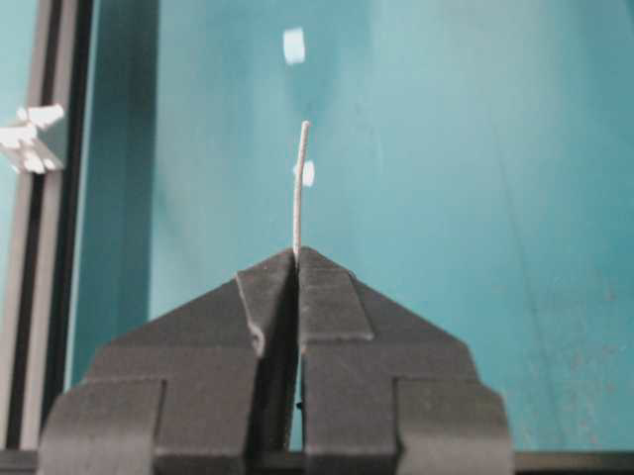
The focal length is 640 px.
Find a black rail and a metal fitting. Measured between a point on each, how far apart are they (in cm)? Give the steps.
Black rail: pixel (40, 248), depth ≈ 26.3 cm
Metal fitting: pixel (30, 139), depth ≈ 25.0 cm
Gap in the image plane ≈ 4.3 cm
Depth gap = 26.3 - 25.0 = 1.3 cm
Distance = sqrt(gap in the image plane^2 + depth gap^2) = sqrt(4.3^2 + 1.3^2) = 4.5 cm
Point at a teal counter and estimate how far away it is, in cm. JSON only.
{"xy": [475, 149], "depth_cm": 30.6}
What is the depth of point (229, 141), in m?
0.316
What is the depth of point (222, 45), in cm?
33.5
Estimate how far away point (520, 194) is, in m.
0.297
